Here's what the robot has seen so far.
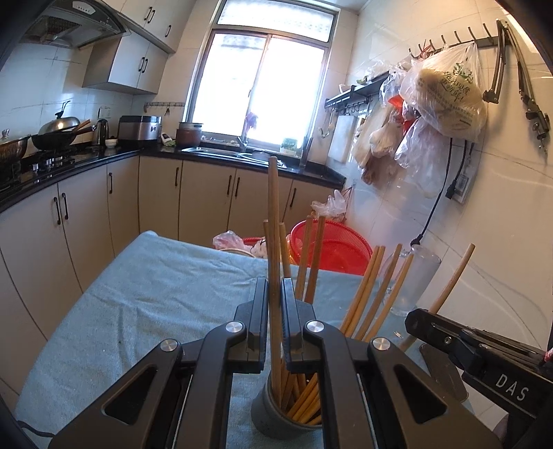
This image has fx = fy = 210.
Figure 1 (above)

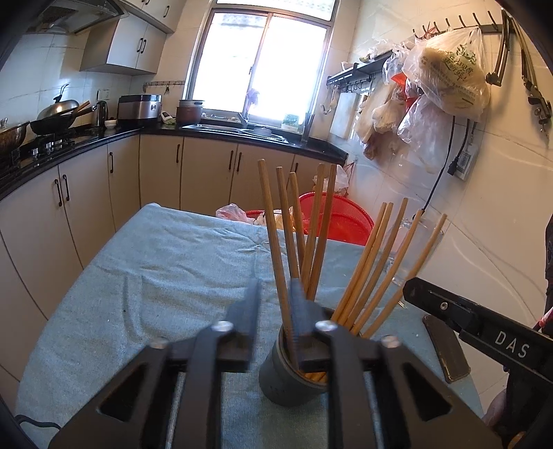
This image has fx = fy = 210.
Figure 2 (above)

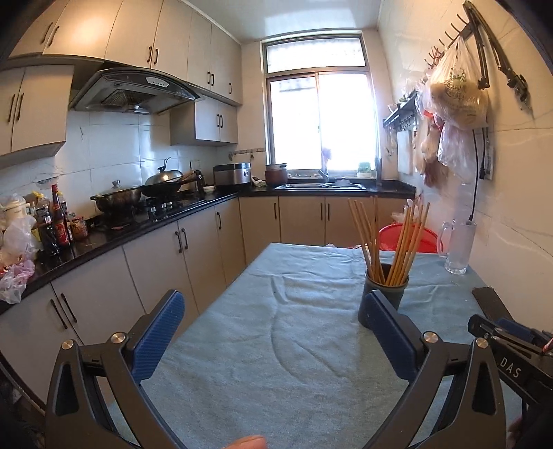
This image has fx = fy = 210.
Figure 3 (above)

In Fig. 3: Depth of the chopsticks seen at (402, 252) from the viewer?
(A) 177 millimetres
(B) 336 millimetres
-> B
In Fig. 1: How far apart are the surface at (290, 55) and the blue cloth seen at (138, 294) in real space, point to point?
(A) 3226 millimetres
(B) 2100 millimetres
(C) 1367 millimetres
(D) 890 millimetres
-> B
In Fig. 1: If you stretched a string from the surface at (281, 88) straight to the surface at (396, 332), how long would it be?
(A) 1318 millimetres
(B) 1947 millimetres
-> B
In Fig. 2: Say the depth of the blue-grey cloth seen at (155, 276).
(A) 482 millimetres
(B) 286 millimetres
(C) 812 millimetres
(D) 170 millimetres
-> B
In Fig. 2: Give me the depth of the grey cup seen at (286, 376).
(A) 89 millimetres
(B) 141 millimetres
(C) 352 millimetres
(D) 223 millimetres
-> B
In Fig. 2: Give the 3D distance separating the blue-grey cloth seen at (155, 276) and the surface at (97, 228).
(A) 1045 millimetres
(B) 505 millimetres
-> A
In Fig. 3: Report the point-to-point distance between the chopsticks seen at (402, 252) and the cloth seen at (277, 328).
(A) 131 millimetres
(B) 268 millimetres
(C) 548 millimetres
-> B
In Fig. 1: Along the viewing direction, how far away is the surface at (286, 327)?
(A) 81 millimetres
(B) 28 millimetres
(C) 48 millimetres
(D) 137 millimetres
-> A
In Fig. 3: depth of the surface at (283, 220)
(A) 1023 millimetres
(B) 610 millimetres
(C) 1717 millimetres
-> C
